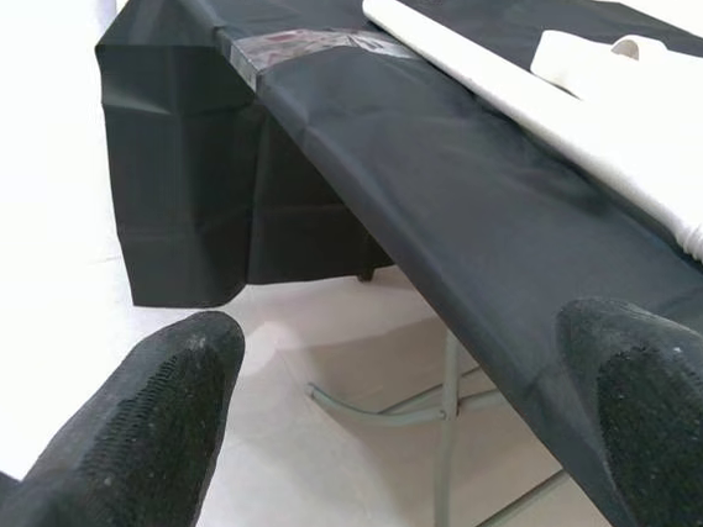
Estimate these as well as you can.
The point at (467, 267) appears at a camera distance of 24.1 cm.
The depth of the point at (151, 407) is 6.9 cm.
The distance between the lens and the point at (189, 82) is 59.5 cm.
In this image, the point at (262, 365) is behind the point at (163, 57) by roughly 39.0 cm.
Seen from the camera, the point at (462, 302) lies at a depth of 22.3 cm.
